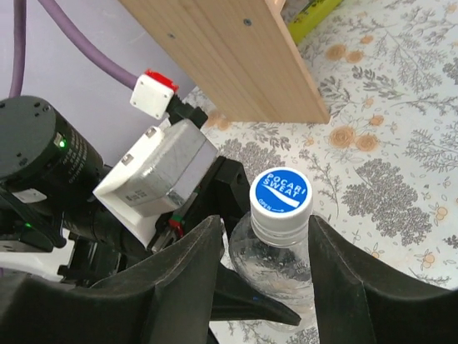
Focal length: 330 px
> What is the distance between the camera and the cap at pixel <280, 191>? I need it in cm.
15.2 cm.
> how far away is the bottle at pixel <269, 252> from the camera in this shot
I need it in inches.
7.1 in.
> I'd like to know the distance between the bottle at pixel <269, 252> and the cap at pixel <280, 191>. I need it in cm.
4.6 cm.
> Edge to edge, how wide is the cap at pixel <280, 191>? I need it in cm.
2.8 cm.
